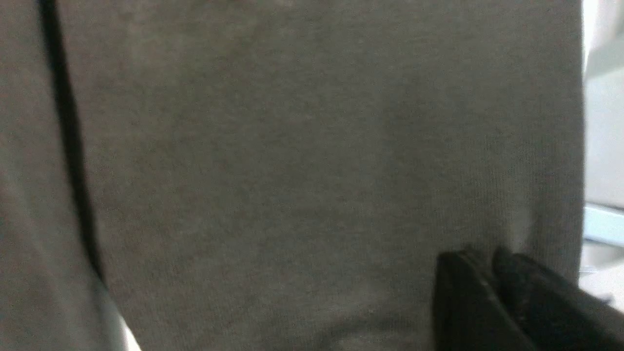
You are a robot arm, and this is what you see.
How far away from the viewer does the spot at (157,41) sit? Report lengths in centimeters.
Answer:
9.9 centimeters
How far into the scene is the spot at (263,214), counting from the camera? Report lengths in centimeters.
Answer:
10.9 centimeters
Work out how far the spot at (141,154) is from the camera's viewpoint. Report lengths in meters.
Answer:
0.105 meters
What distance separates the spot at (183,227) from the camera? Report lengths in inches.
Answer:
4.3 inches
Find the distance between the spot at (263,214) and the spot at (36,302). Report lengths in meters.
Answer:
0.060 meters
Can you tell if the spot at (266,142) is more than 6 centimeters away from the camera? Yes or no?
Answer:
Yes
